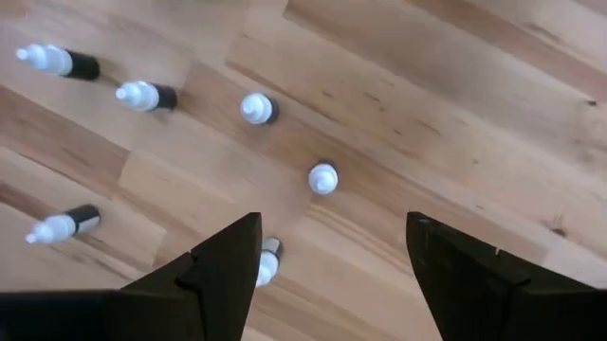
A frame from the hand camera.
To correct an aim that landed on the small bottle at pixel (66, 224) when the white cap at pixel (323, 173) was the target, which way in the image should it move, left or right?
Right
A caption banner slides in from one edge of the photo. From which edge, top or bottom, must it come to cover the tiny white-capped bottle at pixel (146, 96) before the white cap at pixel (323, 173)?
Top
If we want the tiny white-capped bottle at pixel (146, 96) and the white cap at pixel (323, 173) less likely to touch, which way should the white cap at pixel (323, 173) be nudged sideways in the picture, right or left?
Right
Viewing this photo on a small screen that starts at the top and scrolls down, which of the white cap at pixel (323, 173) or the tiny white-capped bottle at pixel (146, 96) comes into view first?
The tiny white-capped bottle
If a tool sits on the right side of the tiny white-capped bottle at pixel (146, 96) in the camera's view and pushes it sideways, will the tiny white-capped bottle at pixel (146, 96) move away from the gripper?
Yes
